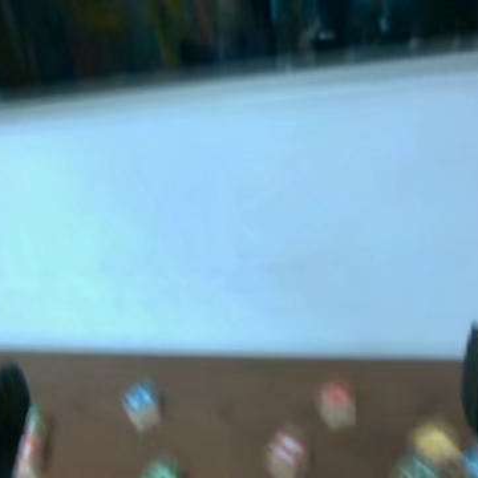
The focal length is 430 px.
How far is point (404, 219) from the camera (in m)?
0.503
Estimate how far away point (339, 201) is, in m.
0.508
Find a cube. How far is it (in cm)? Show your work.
Location: (336, 397)
Edge pixels: (318, 405), (355, 405)
Apparent span = 355 - 318 = 37 px
Real span: about 4.3 cm
Depth = focal length * real span / apparent span = 430 * 4.3 / 37 = 50.0 cm
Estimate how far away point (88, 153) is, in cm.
54.0
